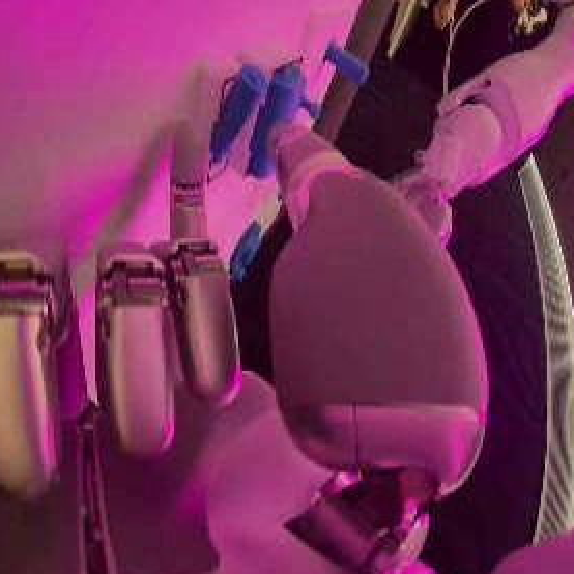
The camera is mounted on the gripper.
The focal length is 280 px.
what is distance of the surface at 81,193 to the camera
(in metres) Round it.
I'd estimate 0.08 meters.
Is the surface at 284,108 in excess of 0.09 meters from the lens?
Yes.
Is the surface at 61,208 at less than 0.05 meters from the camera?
No.
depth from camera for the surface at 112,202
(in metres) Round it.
Roughly 0.10 meters.
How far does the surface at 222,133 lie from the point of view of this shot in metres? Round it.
Its depth is about 0.12 meters.
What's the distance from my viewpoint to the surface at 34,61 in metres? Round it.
It's about 0.04 meters away.
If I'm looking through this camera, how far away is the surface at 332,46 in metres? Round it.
Estimated at 0.21 meters.
